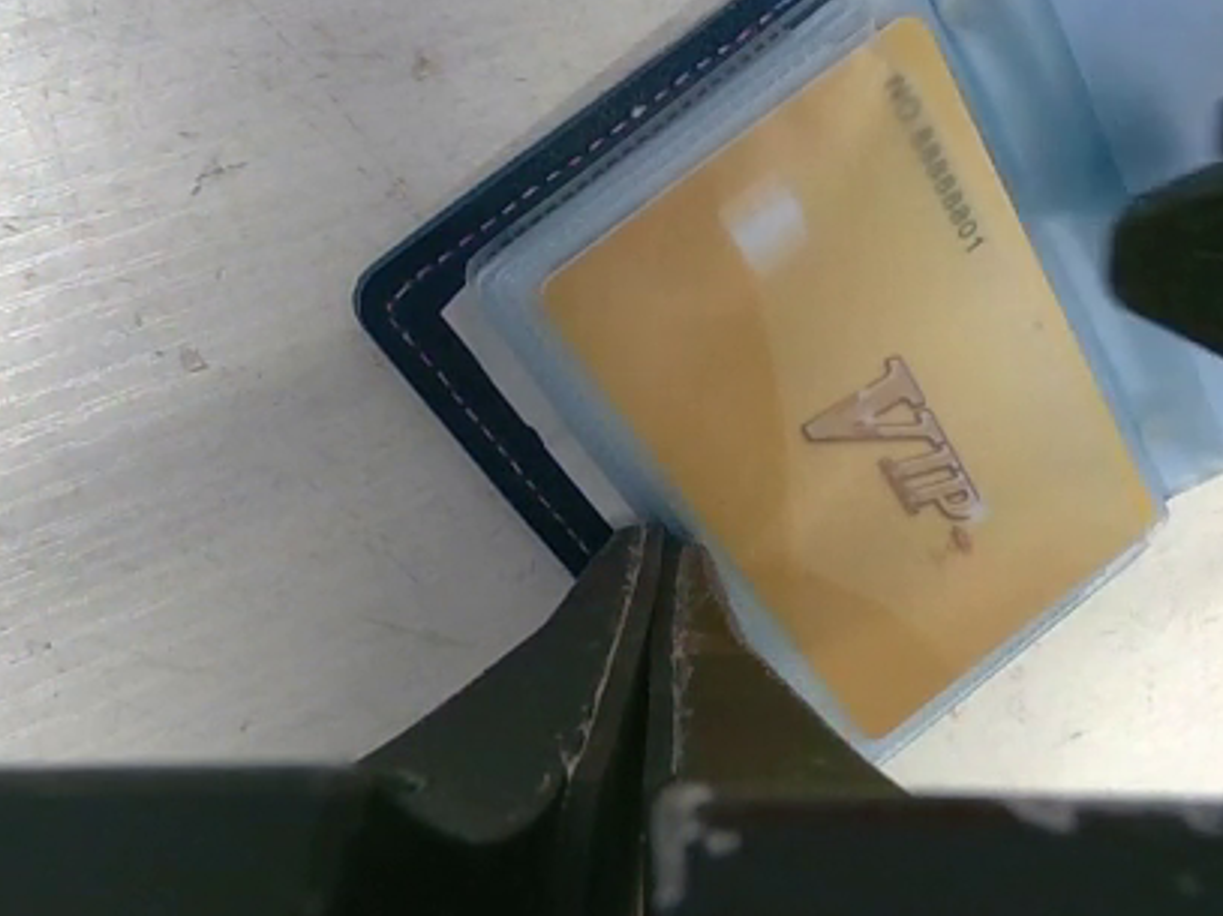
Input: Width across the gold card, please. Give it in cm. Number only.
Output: 5.5
